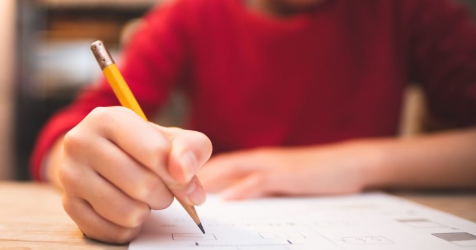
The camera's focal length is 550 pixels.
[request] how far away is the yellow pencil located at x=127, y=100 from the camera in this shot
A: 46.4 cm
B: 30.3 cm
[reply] B
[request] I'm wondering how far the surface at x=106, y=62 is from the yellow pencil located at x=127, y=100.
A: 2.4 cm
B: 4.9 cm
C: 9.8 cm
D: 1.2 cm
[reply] A
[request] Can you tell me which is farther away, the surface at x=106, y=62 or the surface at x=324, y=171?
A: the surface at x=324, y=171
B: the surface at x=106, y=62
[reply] A
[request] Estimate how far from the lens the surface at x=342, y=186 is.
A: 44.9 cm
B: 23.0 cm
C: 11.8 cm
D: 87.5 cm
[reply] A
